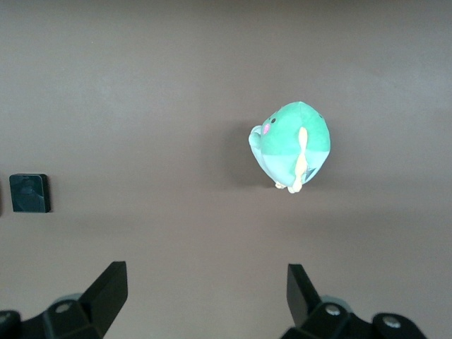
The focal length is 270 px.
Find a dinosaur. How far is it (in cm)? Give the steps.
Pixel: (291, 145)
Edges: (271, 114), (315, 174)
Size in the image = √((315 − 271)² + (174 − 114)²) = 74 px
Actual size ≈ 10.9 cm
Depth = focal length × actual size ÷ size in the image = 270 × 10.9 ÷ 74 = 39.8 cm
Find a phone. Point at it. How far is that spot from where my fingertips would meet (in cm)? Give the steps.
Where the fingertips would meet: at (209, 270), depth ≈ 16.4 cm
Phone: at (30, 193), depth ≈ 57.7 cm
Ahead = object depth − fingertip depth = 57.7 − 16.4 = 41.3 cm
Right of the fingertips ≈ -41.0 cm
Down from the fingertips ≈ -1.2 cm
Total distance = √(ahead² + right² + down²) = √(41.3² + (-41.0)² + (-1.2)²) = 58.2 cm
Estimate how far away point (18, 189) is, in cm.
57.6
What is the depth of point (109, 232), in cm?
59.8
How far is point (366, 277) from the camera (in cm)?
59.0
